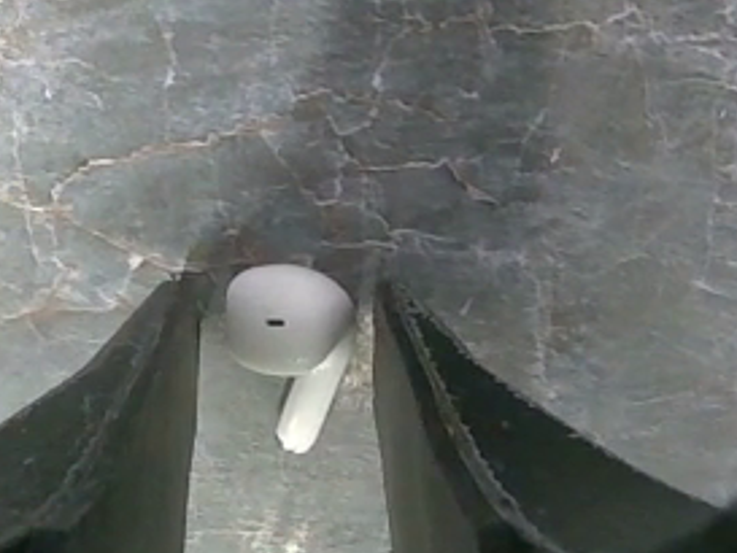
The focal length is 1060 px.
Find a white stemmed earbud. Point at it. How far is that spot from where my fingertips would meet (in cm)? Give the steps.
Where the fingertips would meet: at (286, 308), depth ≈ 14.9 cm
White stemmed earbud: at (290, 314), depth ≈ 14.7 cm
Forward = object depth − fingertip depth = 14.7 − 14.9 = -0.2 cm
Right of the fingertips ≈ 0.1 cm
Down from the fingertips ≈ 0.0 cm
Straight-line distance = √(forward² + right² + down²) = √((-0.2)² + 0.1² + 0.0²) = 0.2 cm
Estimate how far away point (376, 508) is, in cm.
16.6
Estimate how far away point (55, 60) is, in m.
0.141
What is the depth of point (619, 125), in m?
0.140
